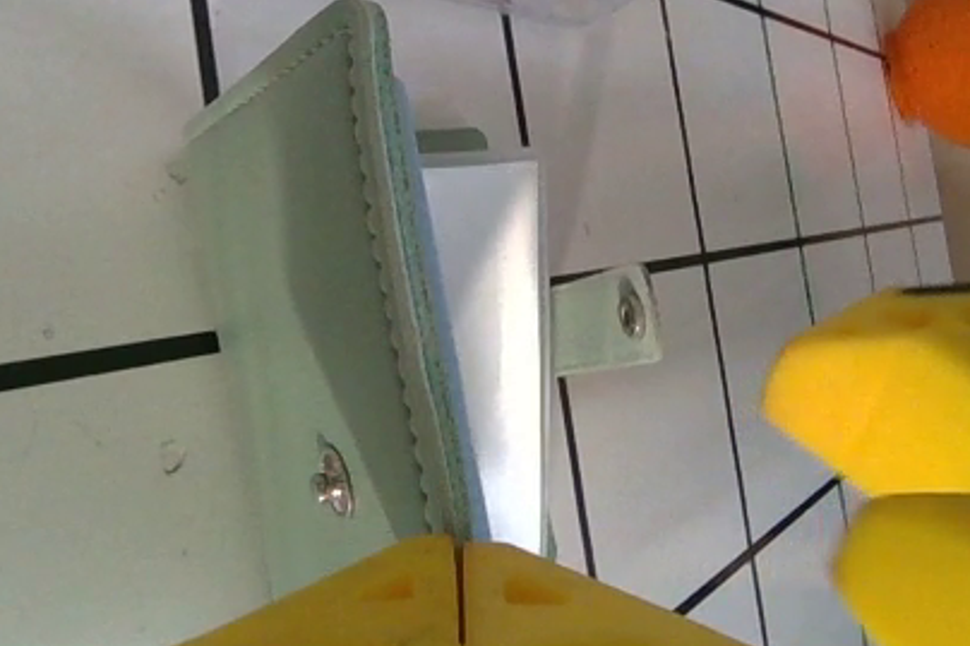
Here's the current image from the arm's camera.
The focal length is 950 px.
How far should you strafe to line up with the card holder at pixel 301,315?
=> About 18 mm left, I think.
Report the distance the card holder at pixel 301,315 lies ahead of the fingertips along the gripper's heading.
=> 35 mm.
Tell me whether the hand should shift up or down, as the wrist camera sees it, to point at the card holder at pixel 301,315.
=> Go up to aim at the card holder at pixel 301,315.
